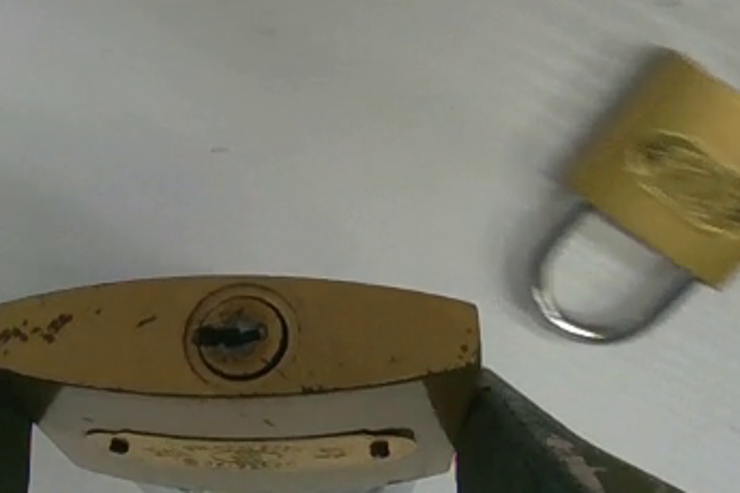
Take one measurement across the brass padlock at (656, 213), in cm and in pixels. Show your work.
Physical size ~ 3.7 cm
Endpoints: (582, 150), (731, 276)
Apparent size = sqrt((731 - 582)**2 + (276 - 150)**2) = 195 px
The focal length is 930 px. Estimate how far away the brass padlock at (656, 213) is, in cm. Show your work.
Depth = focal length * physical size / apparent size = 930 * 3.7 / 195 = 17.6 cm
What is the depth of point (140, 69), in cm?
20.1
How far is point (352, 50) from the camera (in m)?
0.19
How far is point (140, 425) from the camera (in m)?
0.13
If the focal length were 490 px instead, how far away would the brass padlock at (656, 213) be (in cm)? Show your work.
Depth = focal length * physical size / apparent size = 490 * 3.7 / 195 = 9.3 cm
